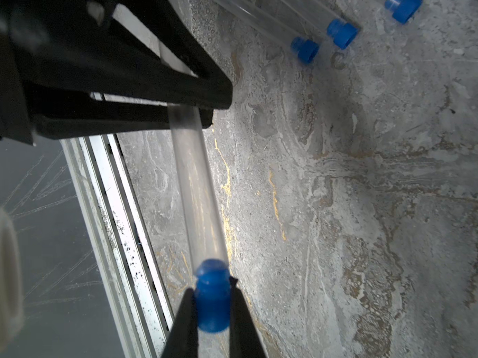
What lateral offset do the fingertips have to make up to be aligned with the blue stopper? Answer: 0.1 in to the left.
